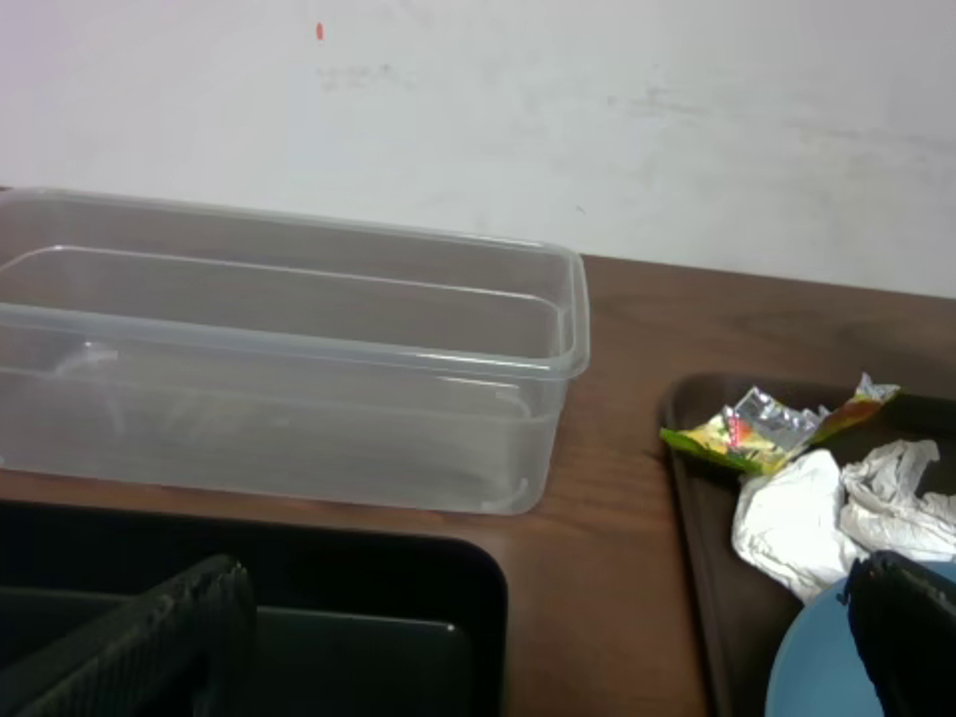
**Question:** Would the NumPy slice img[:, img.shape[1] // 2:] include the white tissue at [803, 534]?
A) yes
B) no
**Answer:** A)

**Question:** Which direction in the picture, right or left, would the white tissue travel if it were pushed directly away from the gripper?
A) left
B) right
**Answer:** B)

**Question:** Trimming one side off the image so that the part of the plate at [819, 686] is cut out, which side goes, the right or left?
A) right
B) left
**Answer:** A)

